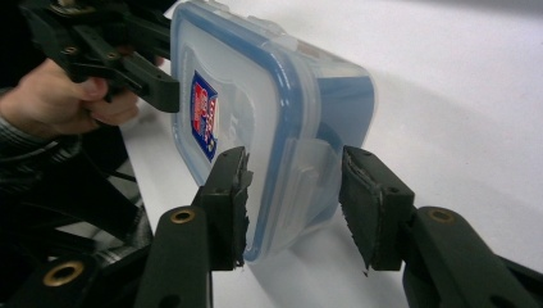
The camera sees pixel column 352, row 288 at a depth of 0.127 meters.
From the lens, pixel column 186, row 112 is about 0.179 meters away.
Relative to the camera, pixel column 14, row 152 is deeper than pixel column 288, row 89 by 0.187 meters.
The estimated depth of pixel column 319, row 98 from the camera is 0.089 meters.
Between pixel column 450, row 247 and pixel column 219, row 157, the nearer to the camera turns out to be pixel column 450, row 247.
